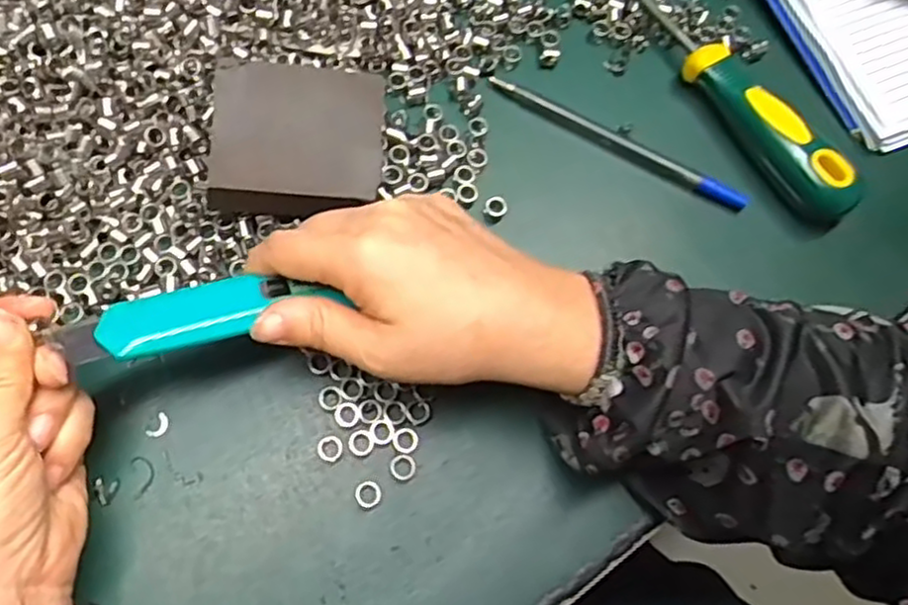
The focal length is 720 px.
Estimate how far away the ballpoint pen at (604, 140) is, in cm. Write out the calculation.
Opposite edges: (486, 77), (745, 207)
Real span across the line of sight ≈ 15.0 cm
Apparent span = √((745 - 486)² + (207 - 77)²) = 290 px
Distance = focal length · real span / apparent span = 720 · 15.0 / 290 = 37.2 cm
